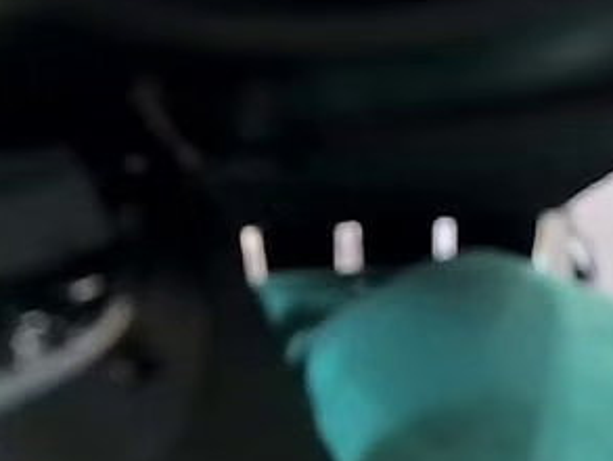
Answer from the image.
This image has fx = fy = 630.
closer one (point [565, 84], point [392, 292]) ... point [565, 84]
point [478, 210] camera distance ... 9.2 cm
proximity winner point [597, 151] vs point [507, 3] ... point [507, 3]
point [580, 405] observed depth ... 8.6 cm
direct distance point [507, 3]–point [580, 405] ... 6.0 cm
